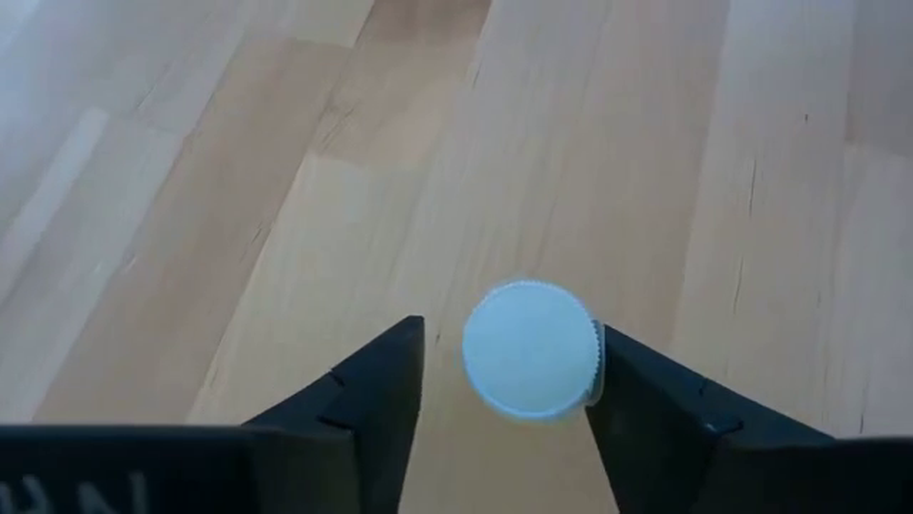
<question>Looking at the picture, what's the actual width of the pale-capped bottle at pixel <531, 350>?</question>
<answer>Edge to edge, the pale-capped bottle at pixel <531, 350> spans 2.6 centimetres.</answer>
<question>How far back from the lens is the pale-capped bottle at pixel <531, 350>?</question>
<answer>The range from the camera to the pale-capped bottle at pixel <531, 350> is 8.5 centimetres.</answer>
